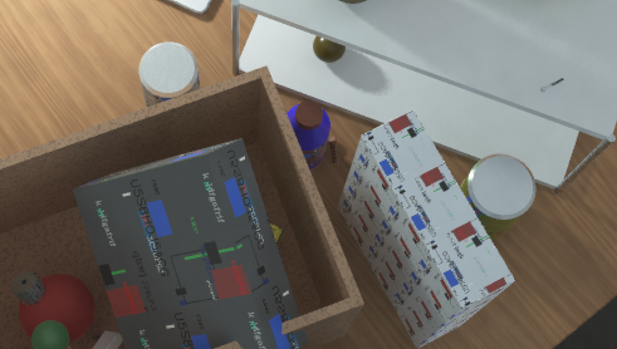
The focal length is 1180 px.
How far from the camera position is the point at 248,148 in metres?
1.392

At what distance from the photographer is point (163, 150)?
50.66 inches

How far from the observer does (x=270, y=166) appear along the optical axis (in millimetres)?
1355

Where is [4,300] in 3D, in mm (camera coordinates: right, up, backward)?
(-346, -144, -1325)

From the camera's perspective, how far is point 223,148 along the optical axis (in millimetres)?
1097

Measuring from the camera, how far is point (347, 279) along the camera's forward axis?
3.724 feet

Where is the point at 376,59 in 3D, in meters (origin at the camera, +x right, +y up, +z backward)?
(0.082, 0.139, -1.423)

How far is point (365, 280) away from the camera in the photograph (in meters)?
1.360

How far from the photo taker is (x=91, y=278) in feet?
4.391

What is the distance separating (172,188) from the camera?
110.3cm

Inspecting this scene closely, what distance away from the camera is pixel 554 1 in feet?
4.081
